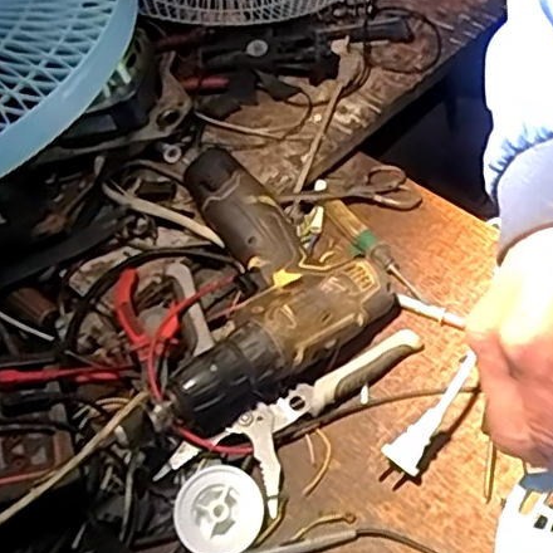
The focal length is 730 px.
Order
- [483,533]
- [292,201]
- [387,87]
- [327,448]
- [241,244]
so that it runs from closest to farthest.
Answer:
[483,533] → [327,448] → [241,244] → [292,201] → [387,87]

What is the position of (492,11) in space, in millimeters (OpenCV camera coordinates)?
(240, -295, 775)

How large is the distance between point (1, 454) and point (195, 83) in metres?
0.42

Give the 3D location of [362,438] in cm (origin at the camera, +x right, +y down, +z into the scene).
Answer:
(6.1, 11.2, 50.5)

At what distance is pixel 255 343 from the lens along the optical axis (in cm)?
49.1

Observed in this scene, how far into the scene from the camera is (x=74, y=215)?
2.220ft

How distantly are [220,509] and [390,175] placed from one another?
34.5 cm

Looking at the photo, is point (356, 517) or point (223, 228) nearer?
point (356, 517)

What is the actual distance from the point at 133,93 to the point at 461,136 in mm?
942

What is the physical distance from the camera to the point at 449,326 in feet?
1.80

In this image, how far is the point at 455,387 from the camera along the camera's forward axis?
479mm

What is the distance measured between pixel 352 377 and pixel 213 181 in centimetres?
18.9

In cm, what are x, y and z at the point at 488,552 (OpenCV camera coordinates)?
(12.9, 16.8, 43.5)

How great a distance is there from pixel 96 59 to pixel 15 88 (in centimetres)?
5.8

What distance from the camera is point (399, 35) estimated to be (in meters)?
0.76

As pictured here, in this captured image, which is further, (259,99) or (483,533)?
(259,99)

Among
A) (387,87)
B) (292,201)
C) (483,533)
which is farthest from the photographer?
(387,87)

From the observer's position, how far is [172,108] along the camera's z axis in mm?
670

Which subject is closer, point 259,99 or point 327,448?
point 327,448

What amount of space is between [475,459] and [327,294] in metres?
0.15

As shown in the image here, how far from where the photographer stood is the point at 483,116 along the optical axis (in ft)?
4.72

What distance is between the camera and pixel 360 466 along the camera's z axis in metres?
0.49

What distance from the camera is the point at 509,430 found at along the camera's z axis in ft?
1.01
